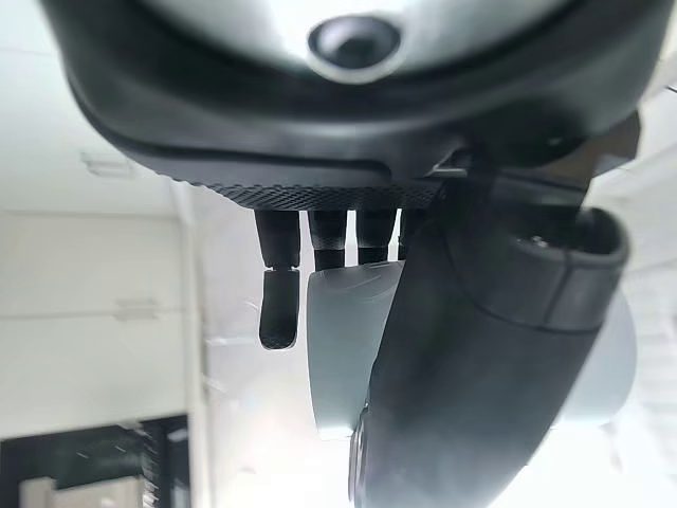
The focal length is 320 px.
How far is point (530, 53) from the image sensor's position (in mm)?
41

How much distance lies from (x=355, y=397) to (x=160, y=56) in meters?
0.097

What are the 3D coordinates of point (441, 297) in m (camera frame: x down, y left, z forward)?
(0.006, -0.017, 0.061)

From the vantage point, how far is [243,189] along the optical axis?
7.8cm

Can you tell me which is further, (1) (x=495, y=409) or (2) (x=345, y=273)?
(2) (x=345, y=273)

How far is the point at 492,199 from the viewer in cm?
5.2

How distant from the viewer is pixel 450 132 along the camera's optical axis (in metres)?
0.049

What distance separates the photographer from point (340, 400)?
0.104 m

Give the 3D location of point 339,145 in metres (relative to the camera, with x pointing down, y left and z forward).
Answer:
(-0.019, 0.002, 0.050)

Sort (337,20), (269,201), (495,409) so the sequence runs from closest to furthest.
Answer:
(337,20), (495,409), (269,201)

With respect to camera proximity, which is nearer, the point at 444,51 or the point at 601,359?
the point at 444,51

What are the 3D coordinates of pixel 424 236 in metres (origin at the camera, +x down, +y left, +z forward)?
(-0.006, -0.014, 0.064)

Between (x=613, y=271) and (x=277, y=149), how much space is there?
0.057 m

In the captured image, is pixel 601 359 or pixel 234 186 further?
pixel 601 359

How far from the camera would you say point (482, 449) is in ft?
0.227

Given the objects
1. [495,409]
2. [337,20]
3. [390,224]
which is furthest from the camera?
[390,224]

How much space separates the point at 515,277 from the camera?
0.052 metres

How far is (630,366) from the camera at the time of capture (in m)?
0.109

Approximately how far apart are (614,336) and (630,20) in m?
0.105

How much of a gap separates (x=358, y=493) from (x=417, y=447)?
0.035m

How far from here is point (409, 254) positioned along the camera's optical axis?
6.8cm
